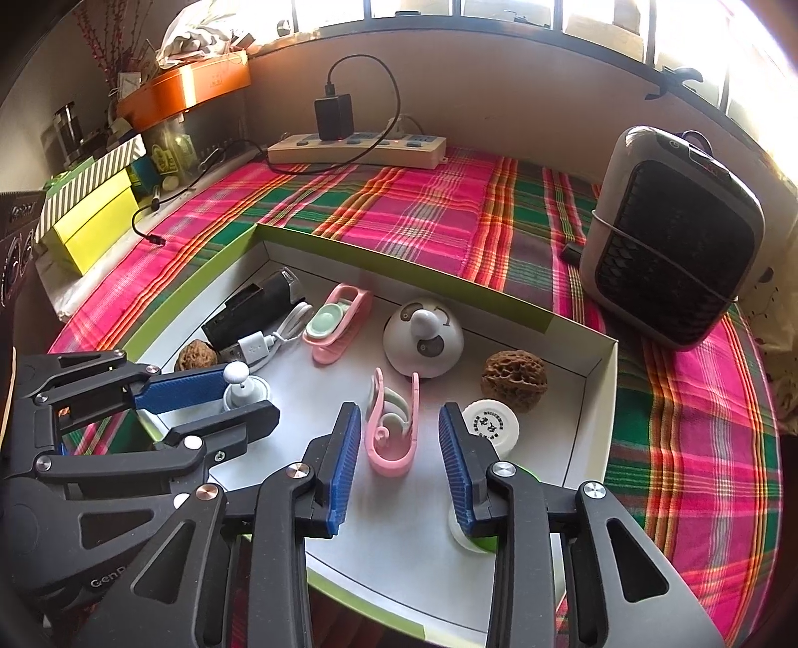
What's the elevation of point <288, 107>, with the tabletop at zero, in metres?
0.071 m
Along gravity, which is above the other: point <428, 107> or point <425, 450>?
point <428, 107>
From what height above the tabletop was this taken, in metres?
0.137 m
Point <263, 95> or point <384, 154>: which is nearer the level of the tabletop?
point <384, 154>
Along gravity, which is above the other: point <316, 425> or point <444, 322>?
point <444, 322>
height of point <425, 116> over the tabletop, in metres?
0.045 m
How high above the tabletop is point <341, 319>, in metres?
0.020 m
